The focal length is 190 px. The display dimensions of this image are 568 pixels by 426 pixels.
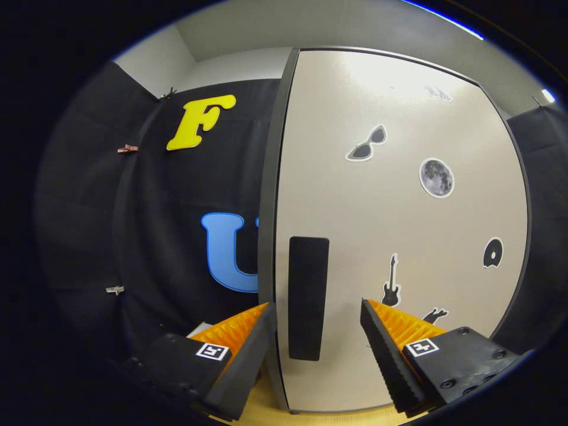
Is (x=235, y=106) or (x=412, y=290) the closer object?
(x=412, y=290)

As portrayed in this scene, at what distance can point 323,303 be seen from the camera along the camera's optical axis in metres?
0.159

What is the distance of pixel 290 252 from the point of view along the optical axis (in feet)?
0.561

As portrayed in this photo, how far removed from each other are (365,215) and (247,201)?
0.512 metres

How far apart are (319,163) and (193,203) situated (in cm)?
62.3

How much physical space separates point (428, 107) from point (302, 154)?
0.604ft

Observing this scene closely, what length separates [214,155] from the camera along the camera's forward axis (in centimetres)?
68.4

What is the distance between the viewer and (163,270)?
66.8 cm

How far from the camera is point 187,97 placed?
788 mm

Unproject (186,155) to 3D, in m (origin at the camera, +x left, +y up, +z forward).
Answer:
(0.419, 0.276, 0.713)

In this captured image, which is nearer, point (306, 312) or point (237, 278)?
point (306, 312)

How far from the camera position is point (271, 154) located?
187 millimetres

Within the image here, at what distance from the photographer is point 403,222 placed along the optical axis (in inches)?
6.11

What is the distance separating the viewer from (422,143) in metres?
0.157

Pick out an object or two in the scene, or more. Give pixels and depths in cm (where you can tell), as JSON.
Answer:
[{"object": "closed cabinet door", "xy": [407, 224], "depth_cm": 15.4}, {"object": "small dark sticker", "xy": [436, 315], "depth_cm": 13.4}, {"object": "worktop", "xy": [264, 409]}]

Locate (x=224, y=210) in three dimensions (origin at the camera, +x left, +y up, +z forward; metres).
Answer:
(0.205, 0.012, 0.644)

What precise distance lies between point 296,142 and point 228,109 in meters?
0.737

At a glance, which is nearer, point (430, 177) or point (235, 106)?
point (430, 177)
